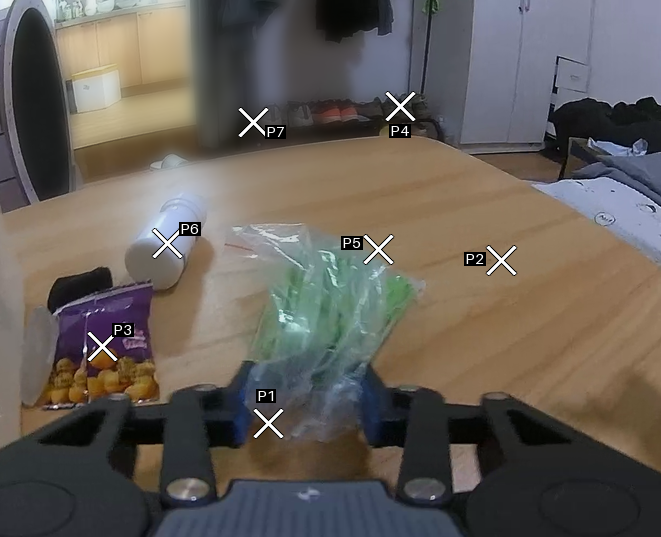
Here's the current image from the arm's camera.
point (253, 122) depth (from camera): 70.4 in
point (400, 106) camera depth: 78.2 in
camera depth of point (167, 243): 8.1 in
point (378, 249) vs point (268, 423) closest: Point (268, 423)
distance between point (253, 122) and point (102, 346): 70.8 in
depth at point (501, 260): 10.3 in
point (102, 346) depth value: 6.3 in
